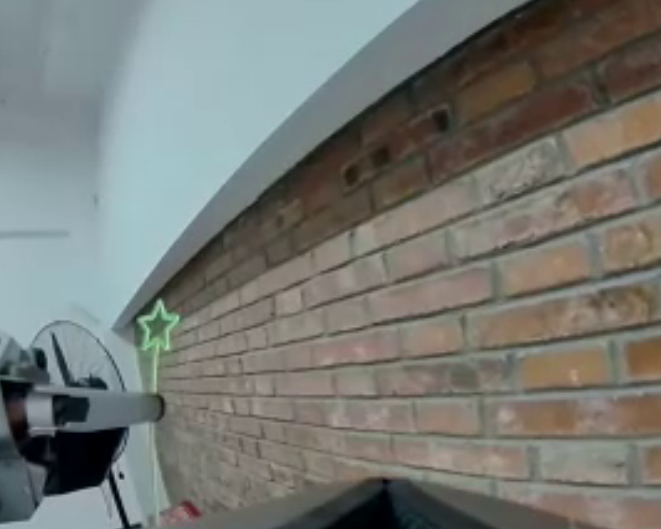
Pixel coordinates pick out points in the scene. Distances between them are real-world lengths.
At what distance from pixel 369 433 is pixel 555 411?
0.346m

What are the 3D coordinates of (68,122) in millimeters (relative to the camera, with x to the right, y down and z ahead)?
(-2047, -1118, 2632)

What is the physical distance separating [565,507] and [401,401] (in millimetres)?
285

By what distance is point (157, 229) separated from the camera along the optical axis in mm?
1146

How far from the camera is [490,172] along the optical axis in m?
0.439

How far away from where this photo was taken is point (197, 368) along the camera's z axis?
1378 mm

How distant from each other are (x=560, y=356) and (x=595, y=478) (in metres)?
0.151

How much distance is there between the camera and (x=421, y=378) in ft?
1.731

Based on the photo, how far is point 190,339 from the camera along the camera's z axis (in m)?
1.431

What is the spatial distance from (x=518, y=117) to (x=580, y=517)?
49.5 centimetres

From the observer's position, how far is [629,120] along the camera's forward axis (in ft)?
1.005

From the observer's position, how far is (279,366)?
2.836ft

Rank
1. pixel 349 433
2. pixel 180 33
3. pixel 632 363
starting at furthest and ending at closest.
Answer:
1. pixel 180 33
2. pixel 349 433
3. pixel 632 363

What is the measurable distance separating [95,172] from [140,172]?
1705 millimetres

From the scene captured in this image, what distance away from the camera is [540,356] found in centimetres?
38.4

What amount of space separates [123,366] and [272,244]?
82.84 inches

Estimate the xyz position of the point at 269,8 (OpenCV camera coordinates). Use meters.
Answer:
(-0.114, -0.443, 0.599)

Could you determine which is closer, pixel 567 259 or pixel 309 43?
pixel 567 259

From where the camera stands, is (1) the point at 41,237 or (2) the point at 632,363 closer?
(2) the point at 632,363

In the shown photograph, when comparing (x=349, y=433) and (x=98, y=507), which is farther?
(x=98, y=507)

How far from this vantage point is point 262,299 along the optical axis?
0.920m

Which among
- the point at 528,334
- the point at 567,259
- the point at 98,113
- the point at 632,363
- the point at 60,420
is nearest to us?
the point at 60,420

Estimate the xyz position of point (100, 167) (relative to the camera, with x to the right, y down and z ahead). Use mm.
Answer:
(-1717, -737, 2634)
